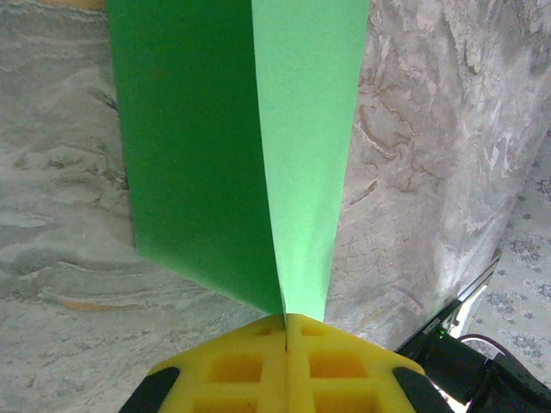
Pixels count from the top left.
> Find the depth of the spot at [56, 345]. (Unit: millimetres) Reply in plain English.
It's about 94 millimetres away.
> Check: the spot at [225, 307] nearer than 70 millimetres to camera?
No
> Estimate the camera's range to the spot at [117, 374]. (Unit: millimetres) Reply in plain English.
Estimated at 113 millimetres.
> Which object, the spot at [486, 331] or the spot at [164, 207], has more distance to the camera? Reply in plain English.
That's the spot at [486, 331].
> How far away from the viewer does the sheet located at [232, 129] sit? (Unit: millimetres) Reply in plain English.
Depth: 65 millimetres.
